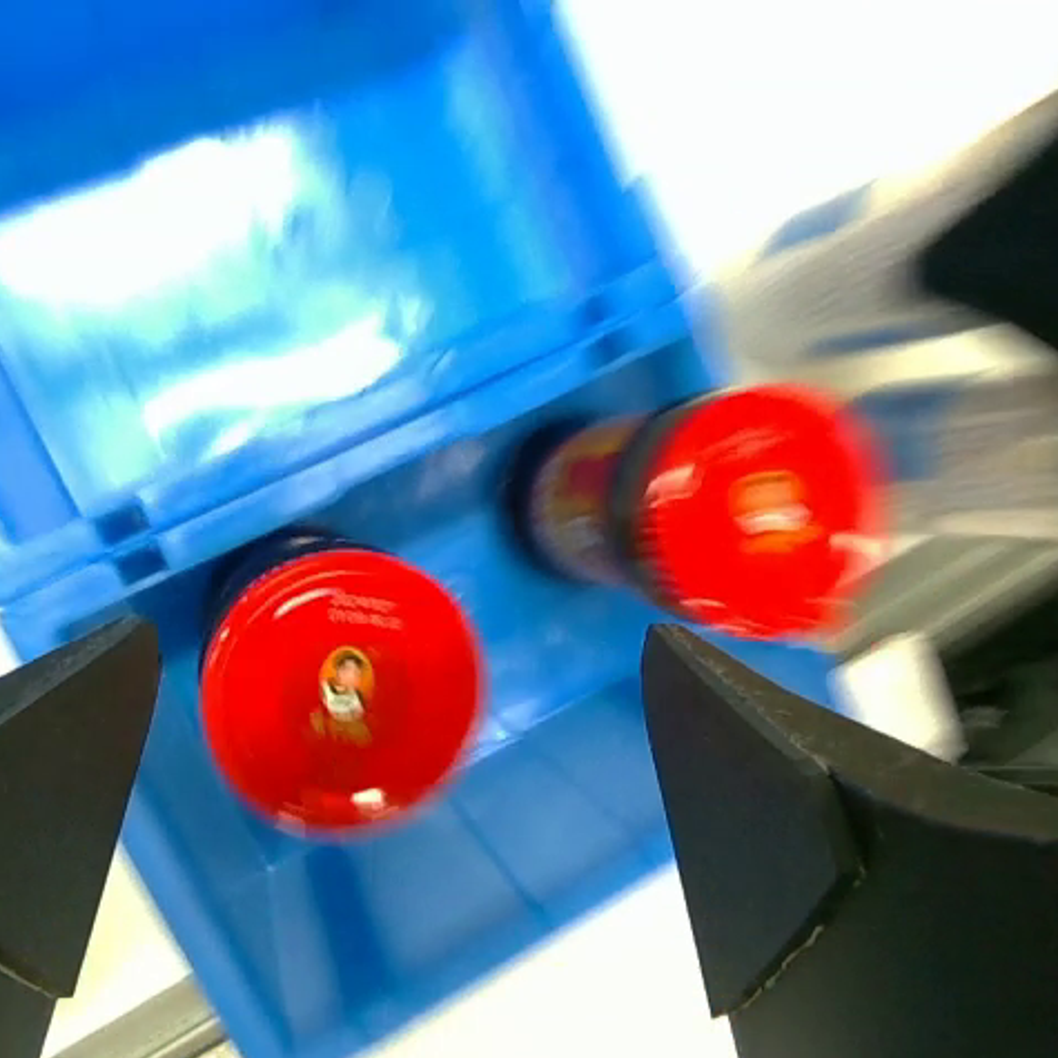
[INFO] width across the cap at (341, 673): 6.4 centimetres
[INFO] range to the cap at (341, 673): 20.0 centimetres
